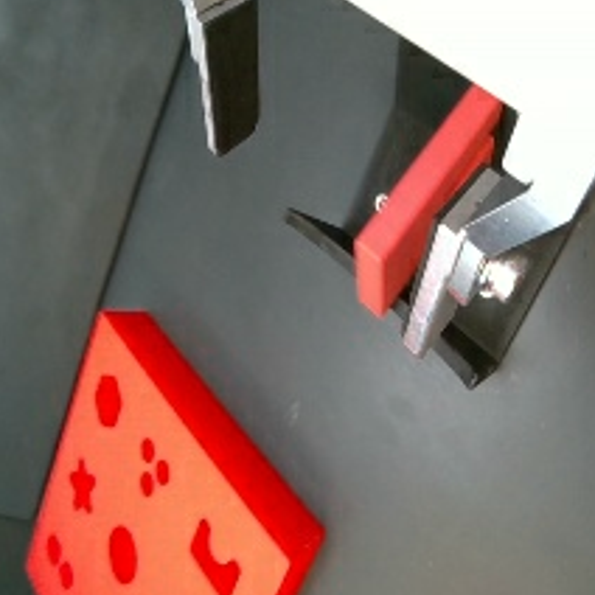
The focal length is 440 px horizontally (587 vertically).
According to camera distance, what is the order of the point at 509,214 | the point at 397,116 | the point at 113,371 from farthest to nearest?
1. the point at 113,371
2. the point at 397,116
3. the point at 509,214

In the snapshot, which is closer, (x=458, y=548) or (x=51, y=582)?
(x=458, y=548)

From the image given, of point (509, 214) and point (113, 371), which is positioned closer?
point (509, 214)

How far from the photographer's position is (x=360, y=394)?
0.994 feet

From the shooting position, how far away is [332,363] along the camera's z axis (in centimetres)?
31.5

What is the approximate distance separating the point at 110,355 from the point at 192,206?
0.119m

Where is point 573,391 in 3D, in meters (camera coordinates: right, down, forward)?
(0.150, 0.038, 0.239)

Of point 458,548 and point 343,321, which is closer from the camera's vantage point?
point 458,548

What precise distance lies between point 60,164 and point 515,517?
1.380 feet

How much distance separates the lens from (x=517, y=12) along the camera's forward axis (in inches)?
2.67

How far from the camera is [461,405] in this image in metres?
0.268

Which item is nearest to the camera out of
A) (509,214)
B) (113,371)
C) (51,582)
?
(509,214)

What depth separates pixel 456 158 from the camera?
8.39 inches

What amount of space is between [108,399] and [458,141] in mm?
325

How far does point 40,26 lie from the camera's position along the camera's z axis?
367 mm

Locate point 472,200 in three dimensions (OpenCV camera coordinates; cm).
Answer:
(4.1, -1.7, 10.3)

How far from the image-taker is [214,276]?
1.232 feet

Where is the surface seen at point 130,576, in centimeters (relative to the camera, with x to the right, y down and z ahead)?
(-14.1, 17.7, 36.3)

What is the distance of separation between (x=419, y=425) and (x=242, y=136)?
18.6 centimetres

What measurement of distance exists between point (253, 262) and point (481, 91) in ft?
0.625

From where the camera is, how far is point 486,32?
7.2 cm

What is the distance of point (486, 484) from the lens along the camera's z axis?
26.0cm
